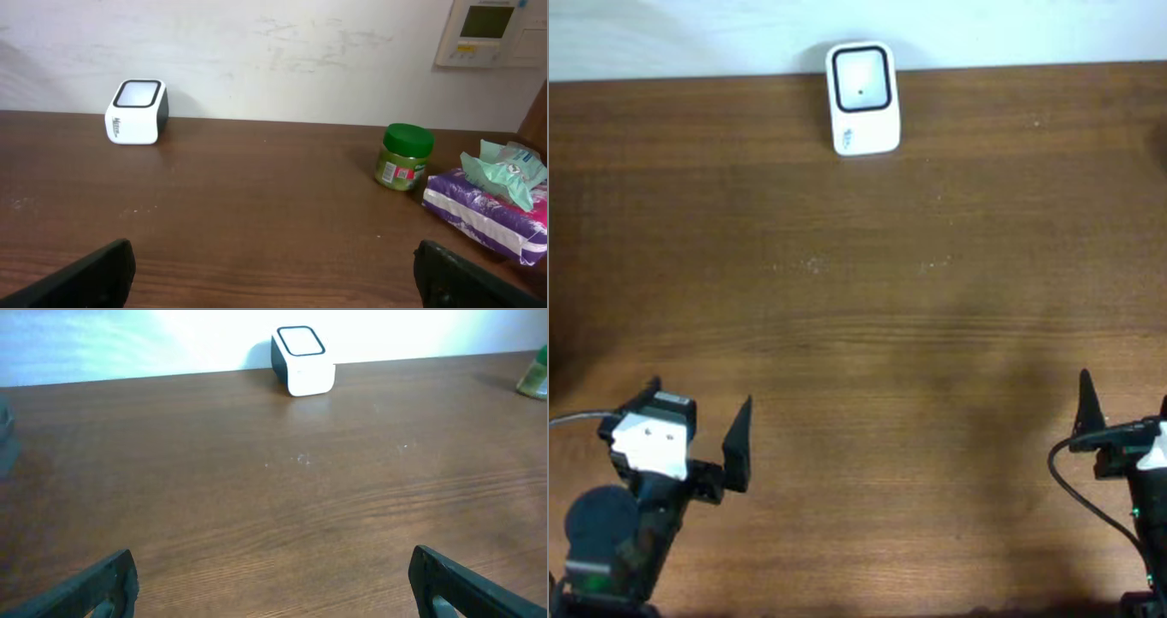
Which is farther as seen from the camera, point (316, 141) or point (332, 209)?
point (316, 141)

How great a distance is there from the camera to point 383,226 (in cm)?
35.1

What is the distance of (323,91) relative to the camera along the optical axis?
59.3 cm

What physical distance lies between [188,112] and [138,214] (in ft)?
1.05

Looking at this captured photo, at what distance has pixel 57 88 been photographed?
60.0cm

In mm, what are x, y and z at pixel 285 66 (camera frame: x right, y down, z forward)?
(29, -177, 568)

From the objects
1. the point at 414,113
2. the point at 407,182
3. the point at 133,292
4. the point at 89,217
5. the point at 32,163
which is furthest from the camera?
the point at 414,113

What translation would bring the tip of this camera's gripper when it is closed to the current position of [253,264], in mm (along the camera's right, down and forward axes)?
(-19, 84, 199)

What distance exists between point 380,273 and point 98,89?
637mm

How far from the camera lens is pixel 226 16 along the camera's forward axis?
0.53 m

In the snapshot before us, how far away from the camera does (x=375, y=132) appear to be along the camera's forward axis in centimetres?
59.9

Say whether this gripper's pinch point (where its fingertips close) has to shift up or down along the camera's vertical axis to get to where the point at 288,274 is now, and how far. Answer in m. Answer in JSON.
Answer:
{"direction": "down", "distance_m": 0.090}

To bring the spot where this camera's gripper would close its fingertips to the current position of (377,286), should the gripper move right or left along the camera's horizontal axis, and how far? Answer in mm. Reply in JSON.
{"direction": "right", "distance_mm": 107}

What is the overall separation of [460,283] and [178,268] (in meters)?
0.27

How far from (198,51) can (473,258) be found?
1.817 ft

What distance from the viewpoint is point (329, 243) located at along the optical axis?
322 millimetres

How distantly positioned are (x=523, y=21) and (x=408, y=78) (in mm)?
206

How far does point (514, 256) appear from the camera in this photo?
0.28 m

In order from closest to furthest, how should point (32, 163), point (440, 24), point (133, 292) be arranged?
point (133, 292) → point (32, 163) → point (440, 24)

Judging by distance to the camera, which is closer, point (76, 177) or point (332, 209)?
point (332, 209)

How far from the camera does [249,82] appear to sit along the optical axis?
0.59 metres

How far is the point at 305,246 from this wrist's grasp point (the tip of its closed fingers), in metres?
0.24

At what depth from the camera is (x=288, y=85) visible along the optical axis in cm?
58.8

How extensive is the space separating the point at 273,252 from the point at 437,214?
23.0 cm

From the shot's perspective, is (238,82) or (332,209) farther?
(238,82)

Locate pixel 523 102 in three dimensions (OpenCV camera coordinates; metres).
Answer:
(0.545, -0.109, 0.593)

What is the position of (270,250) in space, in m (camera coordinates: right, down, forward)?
(-0.001, 0.109, 0.311)
